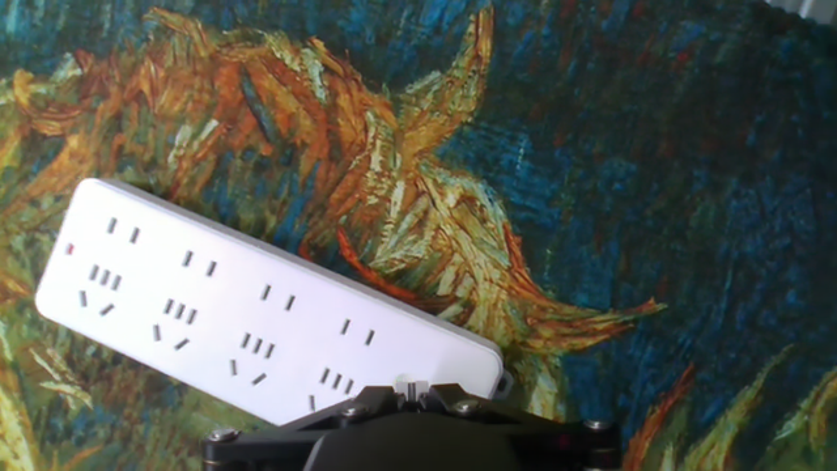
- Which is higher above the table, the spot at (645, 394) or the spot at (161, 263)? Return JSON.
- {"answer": "spot at (161, 263)"}
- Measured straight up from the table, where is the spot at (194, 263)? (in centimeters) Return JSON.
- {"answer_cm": 2.9}
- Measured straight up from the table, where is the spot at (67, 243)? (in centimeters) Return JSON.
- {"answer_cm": 2.8}
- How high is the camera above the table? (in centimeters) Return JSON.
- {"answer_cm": 30.3}
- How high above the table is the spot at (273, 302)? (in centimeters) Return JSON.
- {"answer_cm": 2.9}
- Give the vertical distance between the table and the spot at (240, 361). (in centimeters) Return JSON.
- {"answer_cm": 3.0}
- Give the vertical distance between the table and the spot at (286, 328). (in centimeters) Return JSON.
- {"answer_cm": 2.9}
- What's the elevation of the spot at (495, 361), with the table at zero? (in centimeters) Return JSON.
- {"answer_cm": 2.6}
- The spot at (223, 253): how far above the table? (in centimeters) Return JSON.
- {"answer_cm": 2.9}
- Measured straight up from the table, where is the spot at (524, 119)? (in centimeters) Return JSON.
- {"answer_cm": 0.0}
